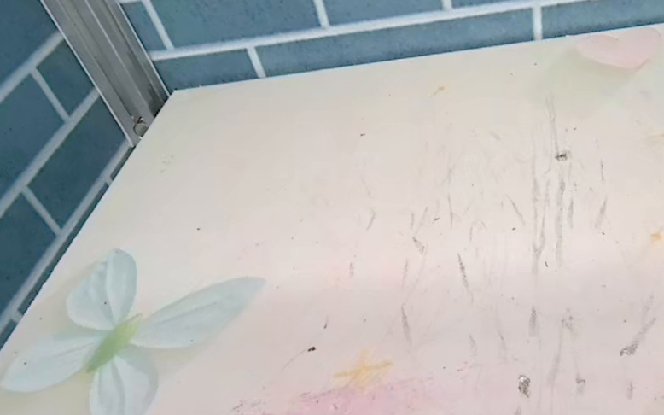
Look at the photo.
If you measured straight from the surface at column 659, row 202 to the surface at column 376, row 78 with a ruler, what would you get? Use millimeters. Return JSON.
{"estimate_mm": 214}
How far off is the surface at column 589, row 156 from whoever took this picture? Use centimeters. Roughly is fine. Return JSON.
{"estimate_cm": 29}
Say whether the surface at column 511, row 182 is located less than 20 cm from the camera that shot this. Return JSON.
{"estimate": false}
